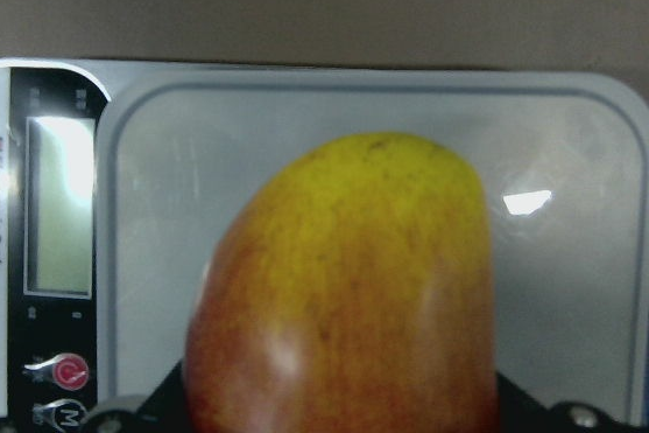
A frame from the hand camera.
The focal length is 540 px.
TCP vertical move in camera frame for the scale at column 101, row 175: up
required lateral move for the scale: left
